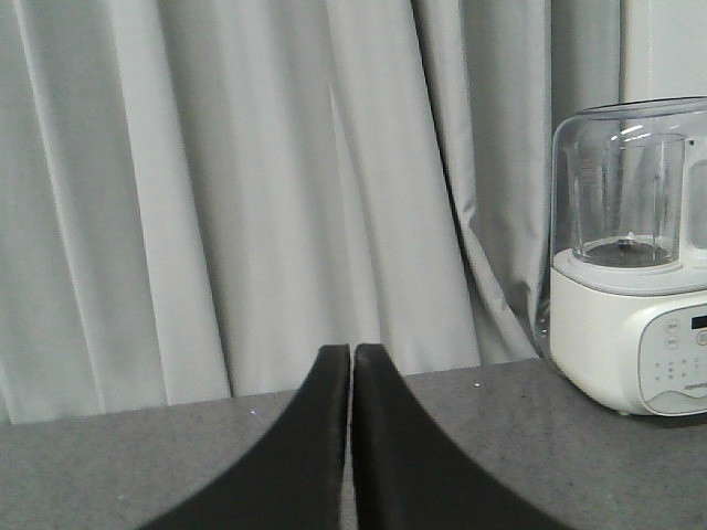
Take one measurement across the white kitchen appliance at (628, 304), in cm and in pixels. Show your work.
Real size ≈ 35.7 cm
Edges: (628, 104), (628, 412)
Apparent size = 412 − 104 = 308 px
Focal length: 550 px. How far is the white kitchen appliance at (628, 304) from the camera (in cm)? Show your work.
Depth = focal length × real size / apparent size = 550 × 35.7 / 308 = 63.8 cm
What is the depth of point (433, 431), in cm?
8.4
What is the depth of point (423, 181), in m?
0.764
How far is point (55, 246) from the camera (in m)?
0.779
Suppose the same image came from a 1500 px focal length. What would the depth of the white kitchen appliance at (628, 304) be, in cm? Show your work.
Depth = focal length × real size / apparent size = 1500 × 35.7 / 308 = 173.9 cm
